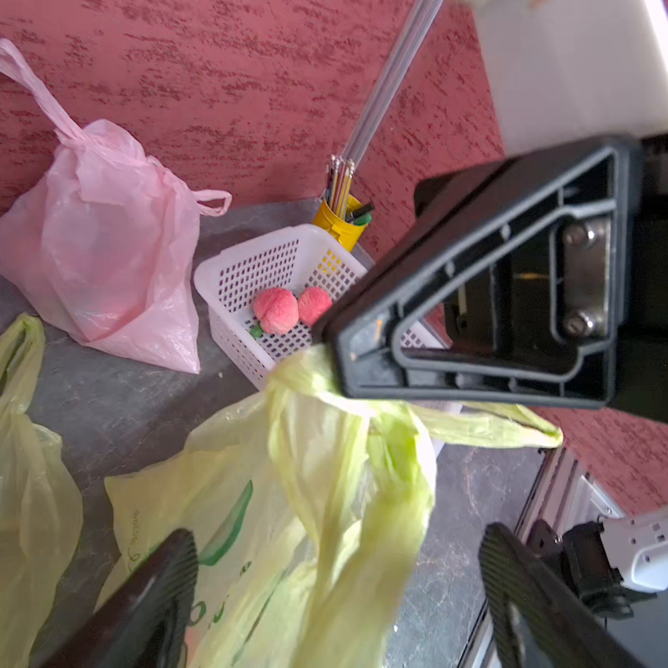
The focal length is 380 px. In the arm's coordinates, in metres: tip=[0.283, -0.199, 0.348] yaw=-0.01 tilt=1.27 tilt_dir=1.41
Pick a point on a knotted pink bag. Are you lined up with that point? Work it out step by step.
Knotted pink bag: pixel (103, 242)
Going straight down, the gripper lands at: (160, 663)
Error right in the image ≈ -0.165 m
Error up in the image ≈ 0.299 m
Image right, in the arm's axes = (cos(yaw), sin(yaw)) = (cos(-0.01), sin(-0.01)) = (1.000, -0.010)
Image up, in the arm's axes = (-sin(yaw), cos(yaw)) = (0.010, 1.000)
Move = error right × image right + error up × image up = -0.165 × (1.000, -0.010) + 0.299 × (0.010, 1.000) = (-0.162, 0.301) m
Target = tip + move = (0.283, -0.199) + (-0.162, 0.301) = (0.121, 0.102) m
Length of the move = √((-0.162)² + 0.301²) = 0.342 m
Lined up (within 0.02 m)? 0.342 ≥ 0.02, so no
